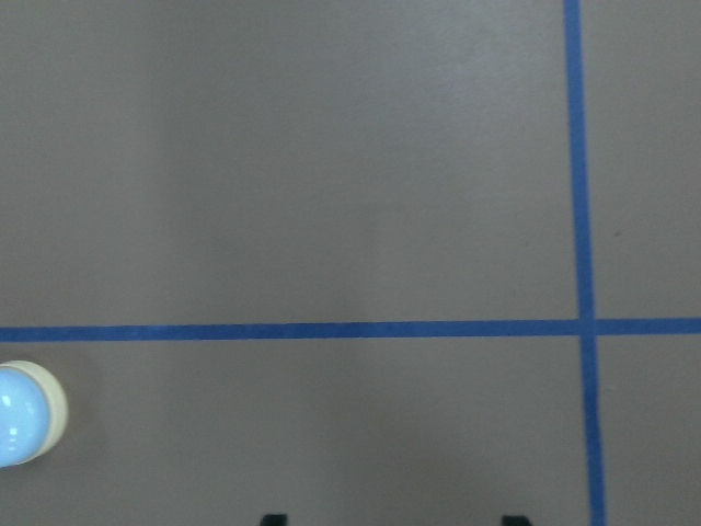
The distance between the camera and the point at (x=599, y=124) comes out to 32 cm.
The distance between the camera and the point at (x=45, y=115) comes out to 34 cm.
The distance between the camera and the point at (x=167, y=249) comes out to 33 cm.
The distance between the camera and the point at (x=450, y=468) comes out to 32 cm.
